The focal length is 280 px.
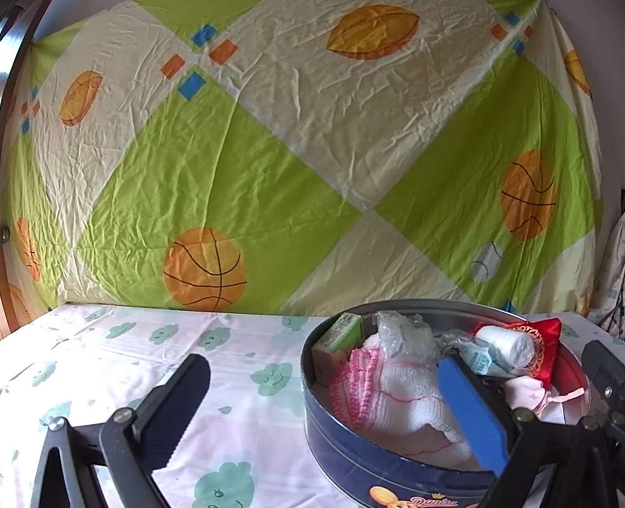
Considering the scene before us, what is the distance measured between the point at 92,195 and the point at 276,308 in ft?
1.344

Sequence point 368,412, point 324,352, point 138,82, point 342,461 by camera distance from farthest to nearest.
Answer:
1. point 138,82
2. point 324,352
3. point 368,412
4. point 342,461

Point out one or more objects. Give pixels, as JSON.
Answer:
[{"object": "cookie tin", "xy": [376, 470]}]

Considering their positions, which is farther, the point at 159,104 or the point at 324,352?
the point at 159,104

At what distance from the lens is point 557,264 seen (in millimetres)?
372

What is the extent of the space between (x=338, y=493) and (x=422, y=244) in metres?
0.360

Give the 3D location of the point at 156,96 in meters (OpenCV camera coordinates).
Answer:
(-0.256, -0.263, 0.344)

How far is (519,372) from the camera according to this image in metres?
0.190

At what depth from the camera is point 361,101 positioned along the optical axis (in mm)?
340

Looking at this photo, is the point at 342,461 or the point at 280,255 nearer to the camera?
the point at 342,461

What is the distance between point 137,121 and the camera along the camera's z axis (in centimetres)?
35.3

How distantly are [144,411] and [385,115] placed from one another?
0.403 metres

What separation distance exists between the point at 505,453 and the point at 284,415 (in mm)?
218

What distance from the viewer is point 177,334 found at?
14.88 inches

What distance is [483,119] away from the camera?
1.113 ft

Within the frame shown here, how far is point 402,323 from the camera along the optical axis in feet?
0.761

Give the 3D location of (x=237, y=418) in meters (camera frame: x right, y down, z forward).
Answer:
(-0.072, 0.151, 0.216)

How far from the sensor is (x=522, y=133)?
34.0cm
